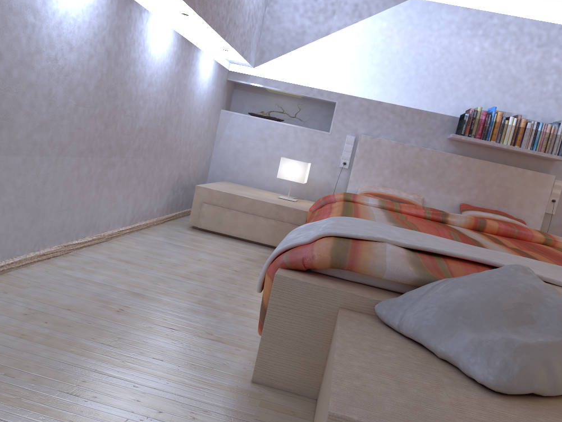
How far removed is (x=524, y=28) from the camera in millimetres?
4136

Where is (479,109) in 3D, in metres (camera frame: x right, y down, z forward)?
(1.63, -0.83, 4.08)

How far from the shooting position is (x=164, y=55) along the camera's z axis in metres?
3.09

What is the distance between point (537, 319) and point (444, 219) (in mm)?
2022

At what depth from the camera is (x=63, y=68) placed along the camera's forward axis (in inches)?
83.7

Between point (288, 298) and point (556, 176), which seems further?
point (556, 176)

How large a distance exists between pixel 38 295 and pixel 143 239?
1.23 m

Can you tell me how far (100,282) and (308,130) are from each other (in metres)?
2.74

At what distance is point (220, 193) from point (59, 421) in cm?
258

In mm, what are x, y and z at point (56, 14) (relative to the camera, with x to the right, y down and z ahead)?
(-899, -786, 2005)

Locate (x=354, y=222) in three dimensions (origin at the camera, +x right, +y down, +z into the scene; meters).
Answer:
(0.29, 0.04, 1.98)

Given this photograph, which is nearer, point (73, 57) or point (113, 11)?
point (73, 57)

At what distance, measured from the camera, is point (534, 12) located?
411cm

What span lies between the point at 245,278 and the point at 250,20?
7.52ft

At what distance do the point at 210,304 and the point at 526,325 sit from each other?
1.31 meters

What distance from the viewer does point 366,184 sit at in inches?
171

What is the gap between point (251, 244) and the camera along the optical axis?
3.65 m

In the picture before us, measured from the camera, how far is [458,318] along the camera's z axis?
1284 millimetres

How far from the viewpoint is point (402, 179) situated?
429 centimetres

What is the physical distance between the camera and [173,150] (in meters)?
3.63

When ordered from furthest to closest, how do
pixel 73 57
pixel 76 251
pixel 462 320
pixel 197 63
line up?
pixel 197 63
pixel 76 251
pixel 73 57
pixel 462 320

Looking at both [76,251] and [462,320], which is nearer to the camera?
[462,320]

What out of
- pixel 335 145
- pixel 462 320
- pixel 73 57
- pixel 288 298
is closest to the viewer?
pixel 462 320
